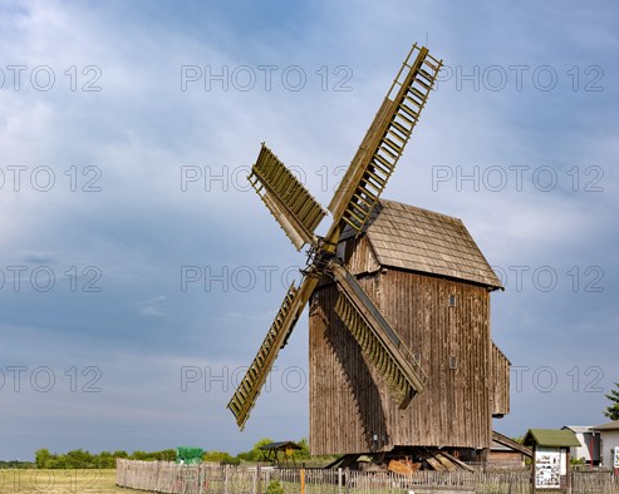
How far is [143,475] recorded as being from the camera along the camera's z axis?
115 feet

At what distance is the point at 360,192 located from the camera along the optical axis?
30.6 m

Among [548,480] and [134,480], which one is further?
[134,480]

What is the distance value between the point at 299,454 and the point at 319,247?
2745 cm

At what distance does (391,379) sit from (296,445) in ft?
71.5

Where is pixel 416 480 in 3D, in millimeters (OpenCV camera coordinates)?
(3409, 7477, 25691)

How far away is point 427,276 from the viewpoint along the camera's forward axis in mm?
31469

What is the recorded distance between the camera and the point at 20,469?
176 ft

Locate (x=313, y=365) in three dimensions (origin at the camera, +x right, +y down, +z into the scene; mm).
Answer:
(157, 4918, 33409)

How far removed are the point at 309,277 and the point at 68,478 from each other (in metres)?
21.2

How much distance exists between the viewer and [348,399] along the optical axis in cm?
3138

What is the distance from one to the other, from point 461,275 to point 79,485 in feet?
65.7

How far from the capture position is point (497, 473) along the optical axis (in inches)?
1050

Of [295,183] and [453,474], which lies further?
[295,183]

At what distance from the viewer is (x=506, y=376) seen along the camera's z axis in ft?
112

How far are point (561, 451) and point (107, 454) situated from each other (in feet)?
124

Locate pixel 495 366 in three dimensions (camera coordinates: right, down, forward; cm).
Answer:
(780, 504, 3390)

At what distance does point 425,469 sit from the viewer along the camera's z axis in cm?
3111

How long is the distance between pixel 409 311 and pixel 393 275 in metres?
1.55

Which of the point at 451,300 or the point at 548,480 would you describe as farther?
the point at 451,300

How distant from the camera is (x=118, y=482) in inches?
1494
